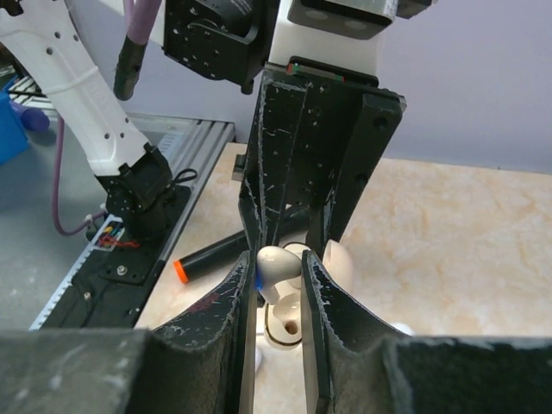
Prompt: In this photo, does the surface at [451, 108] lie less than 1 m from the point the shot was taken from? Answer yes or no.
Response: yes

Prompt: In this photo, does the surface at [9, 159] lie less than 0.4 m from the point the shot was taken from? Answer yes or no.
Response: no

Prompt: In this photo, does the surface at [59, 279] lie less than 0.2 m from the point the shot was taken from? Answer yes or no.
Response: no

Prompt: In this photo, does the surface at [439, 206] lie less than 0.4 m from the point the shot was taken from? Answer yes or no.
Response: no

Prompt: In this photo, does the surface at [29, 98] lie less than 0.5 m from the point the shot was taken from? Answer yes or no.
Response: no

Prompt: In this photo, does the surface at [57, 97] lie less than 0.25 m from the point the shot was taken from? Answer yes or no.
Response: no

